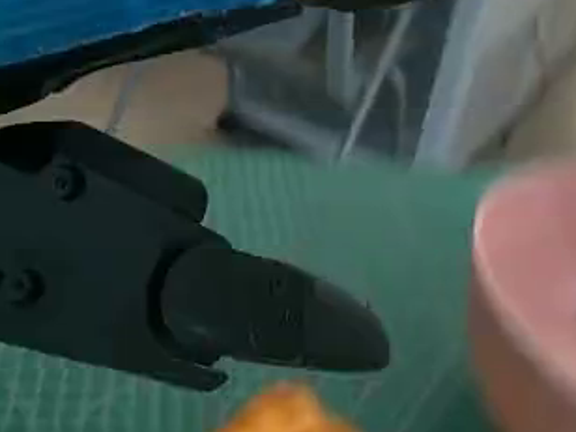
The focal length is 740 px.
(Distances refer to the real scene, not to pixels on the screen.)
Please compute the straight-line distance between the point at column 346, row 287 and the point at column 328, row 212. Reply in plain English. The direct distance between the point at column 346, row 287 and the point at column 328, row 212 works out to 0.072 metres.
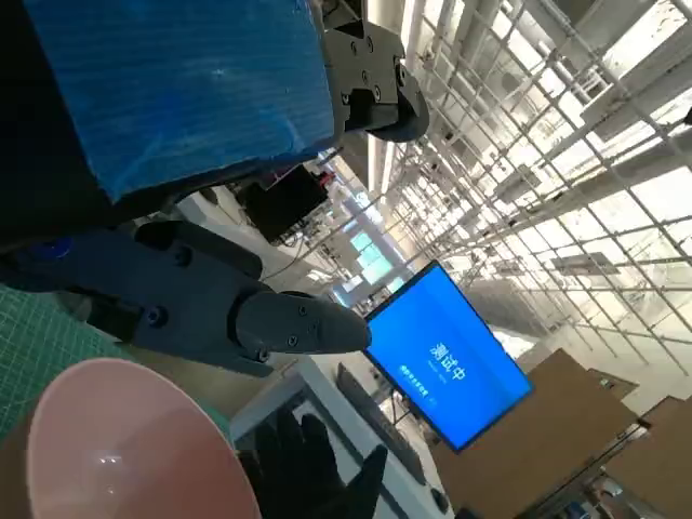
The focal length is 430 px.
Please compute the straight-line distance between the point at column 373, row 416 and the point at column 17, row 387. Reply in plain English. The direct distance between the point at column 373, row 416 and the point at column 17, row 387 works out to 0.915 metres.
